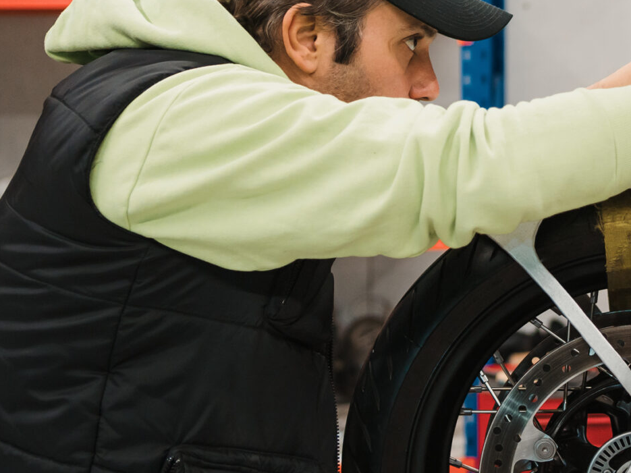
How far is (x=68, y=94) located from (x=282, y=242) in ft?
0.92

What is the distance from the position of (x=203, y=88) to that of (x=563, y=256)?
383mm

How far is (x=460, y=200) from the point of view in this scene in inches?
37.0

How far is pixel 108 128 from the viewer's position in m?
1.07

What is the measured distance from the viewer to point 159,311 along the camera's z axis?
3.55 ft

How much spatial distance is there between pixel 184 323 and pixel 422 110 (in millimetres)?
304

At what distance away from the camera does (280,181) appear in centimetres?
100

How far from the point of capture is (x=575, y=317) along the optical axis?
1047 millimetres

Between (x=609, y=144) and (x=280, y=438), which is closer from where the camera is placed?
(x=609, y=144)

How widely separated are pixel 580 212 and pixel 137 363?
1.47ft

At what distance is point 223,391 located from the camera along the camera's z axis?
42.5 inches

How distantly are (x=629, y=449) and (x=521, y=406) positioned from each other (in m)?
0.12

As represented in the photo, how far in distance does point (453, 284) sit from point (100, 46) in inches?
17.5

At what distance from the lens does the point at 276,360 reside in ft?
3.62

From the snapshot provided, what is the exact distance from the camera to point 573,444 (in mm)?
1143

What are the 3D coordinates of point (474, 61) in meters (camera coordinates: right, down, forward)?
(0.36, -0.40, 2.51)

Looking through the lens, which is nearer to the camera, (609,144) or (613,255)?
(609,144)

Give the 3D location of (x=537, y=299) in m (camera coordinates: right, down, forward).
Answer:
(0.23, 0.06, 1.12)

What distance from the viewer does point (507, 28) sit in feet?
9.59

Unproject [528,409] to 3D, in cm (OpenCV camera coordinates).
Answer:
(22, 18, 112)
